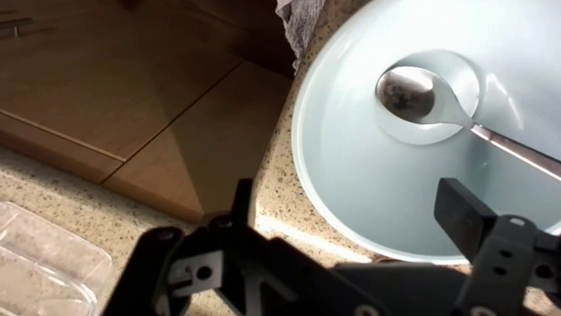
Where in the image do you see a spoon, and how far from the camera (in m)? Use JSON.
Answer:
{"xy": [447, 109], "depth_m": 0.254}

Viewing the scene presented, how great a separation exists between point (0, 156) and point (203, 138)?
0.933 feet

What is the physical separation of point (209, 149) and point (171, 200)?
0.493ft

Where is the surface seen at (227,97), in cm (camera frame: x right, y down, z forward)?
(-12.2, -13.9, 77.6)

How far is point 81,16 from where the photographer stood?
0.858m

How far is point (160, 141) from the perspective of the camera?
0.549 metres

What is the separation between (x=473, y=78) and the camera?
24.3 cm

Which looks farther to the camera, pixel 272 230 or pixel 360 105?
pixel 272 230

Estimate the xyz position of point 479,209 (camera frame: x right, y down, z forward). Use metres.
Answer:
(0.076, 0.020, 0.127)

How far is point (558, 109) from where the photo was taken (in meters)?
0.241

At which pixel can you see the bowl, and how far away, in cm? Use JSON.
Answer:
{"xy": [356, 177], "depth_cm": 29.1}

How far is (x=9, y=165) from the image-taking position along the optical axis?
0.381m

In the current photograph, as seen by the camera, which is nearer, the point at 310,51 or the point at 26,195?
the point at 310,51

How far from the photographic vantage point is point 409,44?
9.24 inches

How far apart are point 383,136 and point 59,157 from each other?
0.416 metres

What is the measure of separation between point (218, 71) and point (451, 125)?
0.719 metres

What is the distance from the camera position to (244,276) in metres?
0.097

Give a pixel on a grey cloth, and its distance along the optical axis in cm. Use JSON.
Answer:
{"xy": [306, 22], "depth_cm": 32.3}

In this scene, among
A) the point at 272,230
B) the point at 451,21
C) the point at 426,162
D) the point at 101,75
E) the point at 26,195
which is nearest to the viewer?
the point at 451,21

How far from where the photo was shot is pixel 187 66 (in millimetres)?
840
